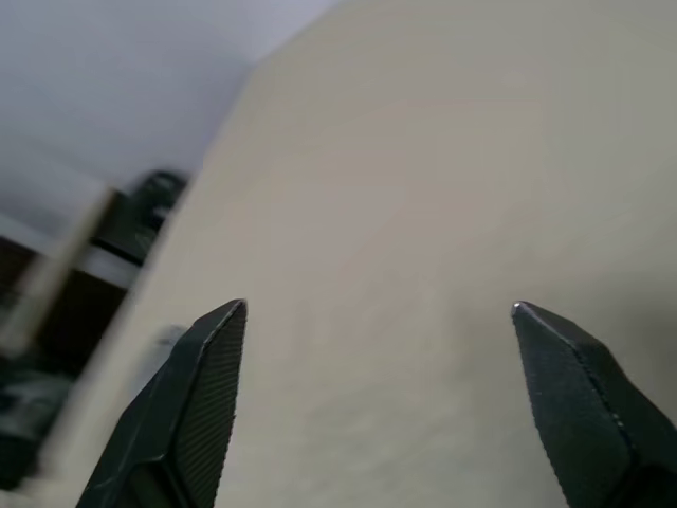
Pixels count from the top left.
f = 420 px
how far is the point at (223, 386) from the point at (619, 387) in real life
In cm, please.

7.2cm

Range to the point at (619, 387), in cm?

6.9cm

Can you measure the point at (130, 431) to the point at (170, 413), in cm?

0.7cm

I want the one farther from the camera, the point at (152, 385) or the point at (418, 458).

the point at (418, 458)

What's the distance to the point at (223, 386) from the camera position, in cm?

8.4cm

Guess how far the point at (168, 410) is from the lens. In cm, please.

6.6cm

